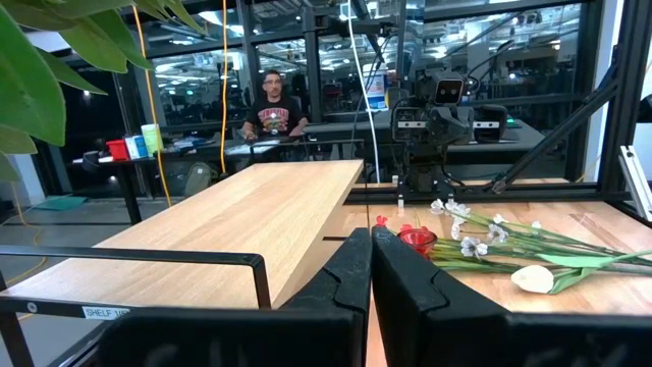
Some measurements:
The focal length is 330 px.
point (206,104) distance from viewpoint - 3424 millimetres
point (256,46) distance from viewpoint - 3271 millimetres
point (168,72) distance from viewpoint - 3414 millimetres
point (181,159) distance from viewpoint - 2104 millimetres
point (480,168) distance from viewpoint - 1004 millimetres
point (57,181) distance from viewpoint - 3745 millimetres
